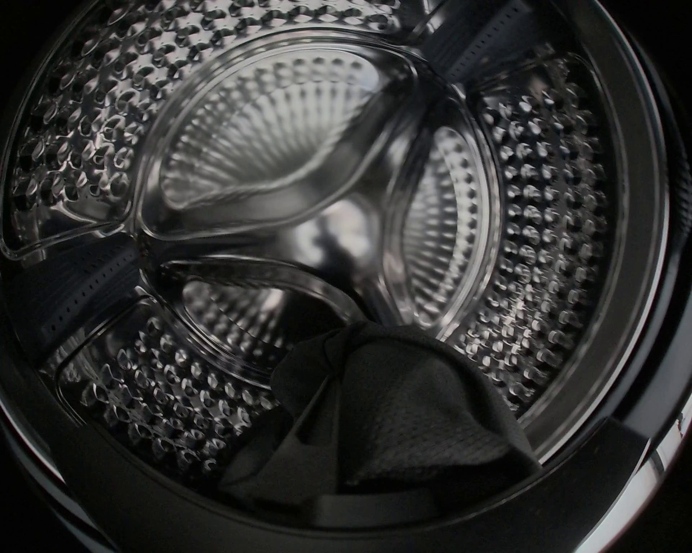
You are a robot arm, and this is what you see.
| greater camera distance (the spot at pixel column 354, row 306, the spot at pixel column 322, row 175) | The spot at pixel column 354, row 306 |
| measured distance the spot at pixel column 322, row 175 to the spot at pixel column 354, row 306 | 13.8 cm |
